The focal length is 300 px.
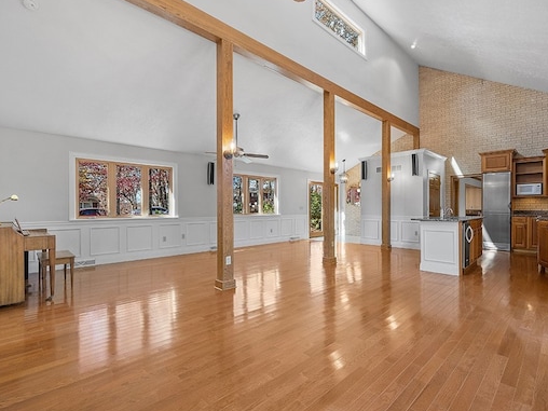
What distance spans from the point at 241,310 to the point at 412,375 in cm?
202

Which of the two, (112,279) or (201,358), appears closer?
(201,358)

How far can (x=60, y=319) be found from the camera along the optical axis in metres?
3.40

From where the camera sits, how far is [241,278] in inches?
200

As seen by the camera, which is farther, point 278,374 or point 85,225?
point 85,225

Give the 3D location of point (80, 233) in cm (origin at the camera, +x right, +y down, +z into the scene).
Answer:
(-375, 55, 634)

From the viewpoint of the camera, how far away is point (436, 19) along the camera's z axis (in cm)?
597

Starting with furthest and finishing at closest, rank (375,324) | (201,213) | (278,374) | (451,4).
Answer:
1. (201,213)
2. (451,4)
3. (375,324)
4. (278,374)

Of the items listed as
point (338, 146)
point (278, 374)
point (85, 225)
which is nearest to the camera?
point (278, 374)

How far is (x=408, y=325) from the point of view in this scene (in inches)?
113

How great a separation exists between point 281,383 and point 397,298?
2.32m

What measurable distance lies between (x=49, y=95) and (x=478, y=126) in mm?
10005

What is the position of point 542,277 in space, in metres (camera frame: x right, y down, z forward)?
(4.41, 1.19, 4.59)

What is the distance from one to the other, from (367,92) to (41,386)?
799cm

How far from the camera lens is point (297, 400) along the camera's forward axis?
5.90 ft

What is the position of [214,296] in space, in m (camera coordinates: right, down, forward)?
(-0.78, 1.21, 4.13)

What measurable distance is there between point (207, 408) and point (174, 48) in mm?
4855

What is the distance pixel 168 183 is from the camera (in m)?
7.76

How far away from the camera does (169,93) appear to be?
5.65 m

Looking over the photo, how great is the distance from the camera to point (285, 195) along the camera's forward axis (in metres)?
10.4

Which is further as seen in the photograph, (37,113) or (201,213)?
(201,213)

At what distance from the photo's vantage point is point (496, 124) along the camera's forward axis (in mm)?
7973

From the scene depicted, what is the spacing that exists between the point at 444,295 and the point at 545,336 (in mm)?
1320
